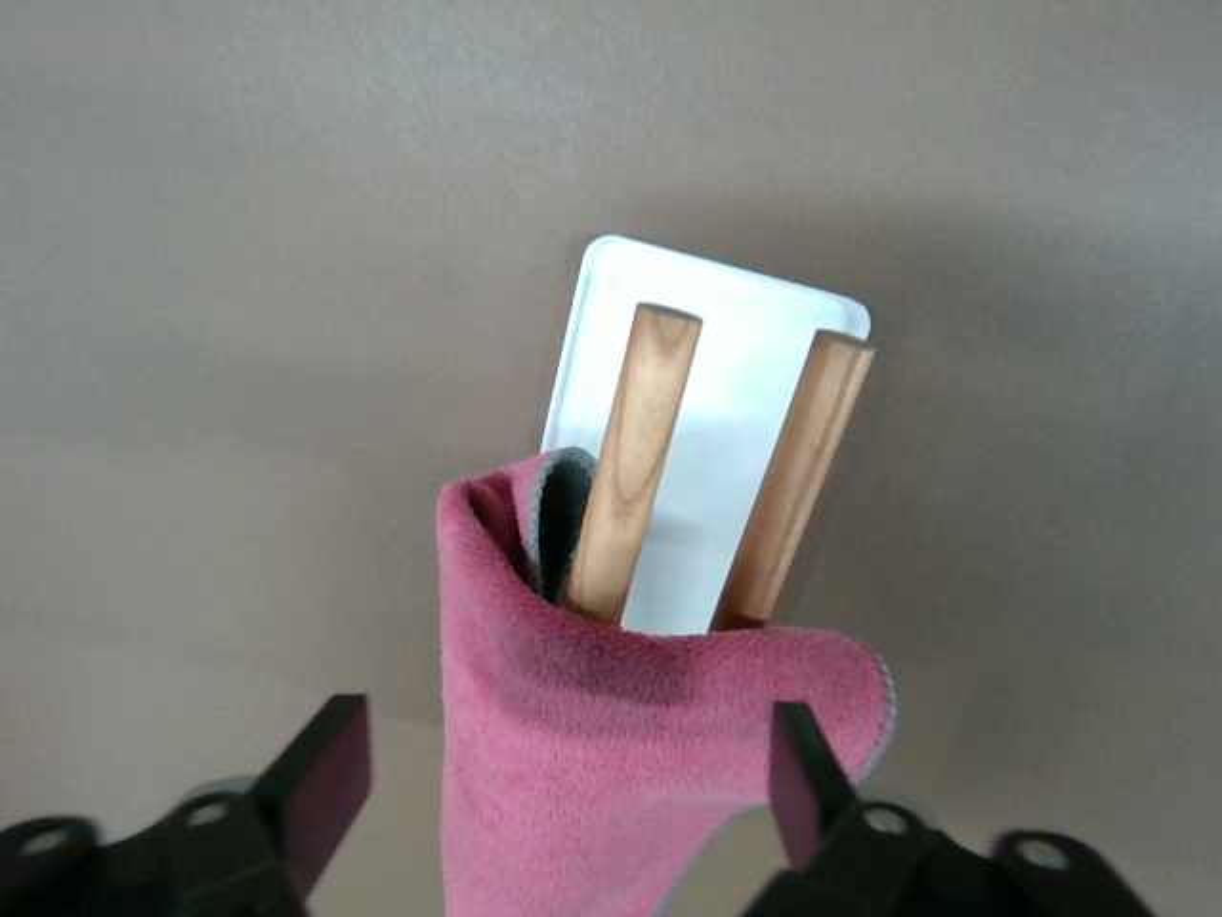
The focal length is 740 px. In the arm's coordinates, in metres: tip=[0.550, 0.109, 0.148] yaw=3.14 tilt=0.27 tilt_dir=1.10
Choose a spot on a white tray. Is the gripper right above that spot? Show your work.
White tray: at (760, 319)
Going straight down, the gripper lands at: (573, 735)
Offset right in the image ≈ 0.047 m
Offset up in the image ≈ 0.074 m
Image right, in the arm's axes = (cos(yaw), sin(yaw)) = (cos(3.14), sin(3.14)) = (-1.000, 0.002)
Image up, in the arm's axes = (-sin(yaw), cos(yaw)) = (-0.002, -1.000)
Move = offset right * image right + offset up * image up = 0.047 * (-1.000, 0.002) + 0.074 * (-0.002, -1.000) = (-0.047, -0.074) m
New position = tip + move = (0.550, 0.109) + (-0.047, -0.074) = (0.503, 0.035) m
Length of the move = sqrt((-0.047)^2 + (-0.074)^2) = 0.088 m
Lined up (within 0.02 m)? 0.088 >= 0.02, so no
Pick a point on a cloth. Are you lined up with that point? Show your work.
Cloth: at (604, 746)
Going straight down, the gripper lands at: (573, 735)
Offset right in the image ≈ 0.007 m
Offset up in the image ≈ -0.003 m
Image right, in the arm's axes = (cos(yaw), sin(yaw)) = (cos(3.14), sin(3.14)) = (-1.000, 0.002)
Image up, in the arm's axes = (-sin(yaw), cos(yaw)) = (-0.002, -1.000)
Move = offset right * image right + offset up * image up = 0.007 * (-1.000, 0.002) + (-0.003) * (-0.002, -1.000) = (-0.007, 0.003) m
New position = tip + move = (0.550, 0.109) + (-0.007, 0.003) = (0.543, 0.112) m
Length of the move = sqrt((-0.007)^2 + 0.003^2) = 0.008 m
Lined up (within 0.02 m)? 0.008 < 0.02, so yes
